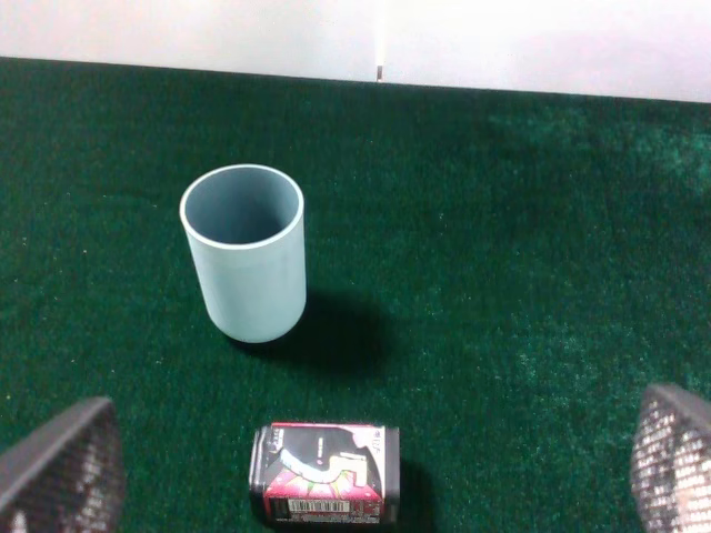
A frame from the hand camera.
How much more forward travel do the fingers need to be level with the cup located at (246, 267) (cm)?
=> 25.4 cm from the fingertips.
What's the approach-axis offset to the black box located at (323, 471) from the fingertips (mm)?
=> 184 mm or so.
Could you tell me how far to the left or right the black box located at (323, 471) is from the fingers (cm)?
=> I'd say 1.9 cm left.
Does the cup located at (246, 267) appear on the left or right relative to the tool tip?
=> Left for the cup located at (246, 267).
